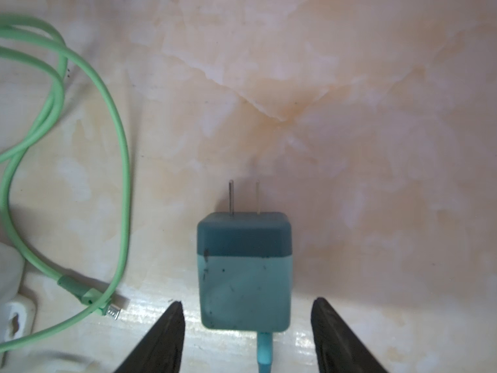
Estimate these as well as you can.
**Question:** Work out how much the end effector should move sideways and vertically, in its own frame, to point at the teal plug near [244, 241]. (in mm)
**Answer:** Left by 3 millimetres, then up by 26 millimetres.

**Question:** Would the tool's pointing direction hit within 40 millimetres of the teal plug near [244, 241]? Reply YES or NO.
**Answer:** YES.

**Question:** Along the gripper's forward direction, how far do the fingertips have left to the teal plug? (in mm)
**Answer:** 13 millimetres.

